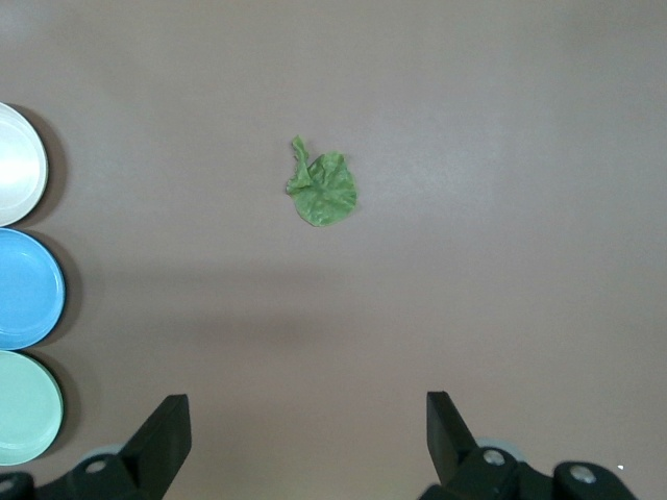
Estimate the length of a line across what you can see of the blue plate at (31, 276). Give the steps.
Actual size ≈ 17.5 cm
Edge pixels: (32, 238), (32, 344)
Size in the image = 344 - 238 = 106 px
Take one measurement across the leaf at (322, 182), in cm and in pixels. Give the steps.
Actual size ≈ 11.4 cm
Edge pixels: (317, 226), (326, 153)
Size in the image = √((326 - 317)² + (226 - 153)²) = 74 px
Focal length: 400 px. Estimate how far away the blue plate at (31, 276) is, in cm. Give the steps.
Depth = focal length · actual size / size in the image = 400 · 17.5 / 106 = 66.0 cm
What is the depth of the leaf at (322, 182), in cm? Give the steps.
Depth = focal length · actual size / size in the image = 400 · 11.4 / 74 = 61.6 cm
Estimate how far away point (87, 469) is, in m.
0.102
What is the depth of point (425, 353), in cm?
65.0
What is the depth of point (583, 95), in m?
0.603
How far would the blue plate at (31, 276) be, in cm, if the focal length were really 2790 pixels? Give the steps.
Depth = focal length · actual size / size in the image = 2790 · 17.5 / 106 = 460.6 cm
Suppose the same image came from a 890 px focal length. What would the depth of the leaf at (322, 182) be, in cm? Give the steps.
Depth = focal length · actual size / size in the image = 890 · 11.4 / 74 = 137.1 cm
